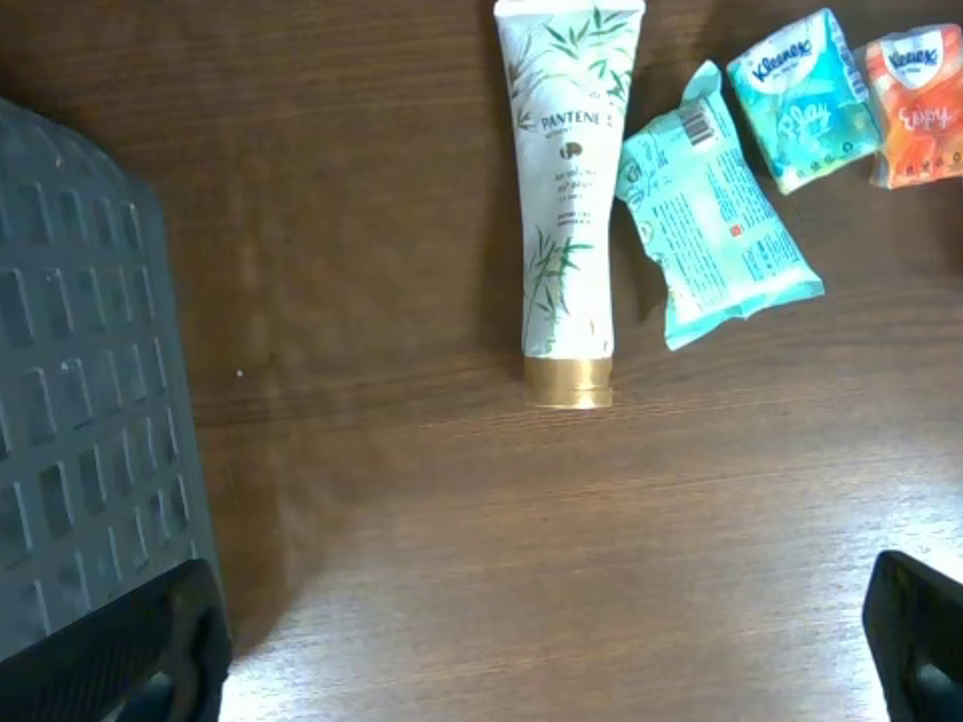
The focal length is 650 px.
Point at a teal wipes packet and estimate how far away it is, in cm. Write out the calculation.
Location: (719, 243)
Endpoints: (669, 113), (746, 317)
Apparent size = sqrt((746 - 669)**2 + (317 - 113)**2) = 218 px
Physical size ~ 11.2 cm
Distance from the camera = focal length * physical size / apparent size = 650 * 11.2 / 218 = 33.4 cm
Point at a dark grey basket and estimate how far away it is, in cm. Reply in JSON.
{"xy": [55, 482], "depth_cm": 24.3}
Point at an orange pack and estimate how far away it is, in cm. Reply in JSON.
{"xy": [915, 61], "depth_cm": 32.7}
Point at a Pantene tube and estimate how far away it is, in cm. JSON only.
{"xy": [568, 39], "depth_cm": 32.8}
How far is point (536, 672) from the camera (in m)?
0.407
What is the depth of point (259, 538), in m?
0.393
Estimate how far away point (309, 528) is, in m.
0.392
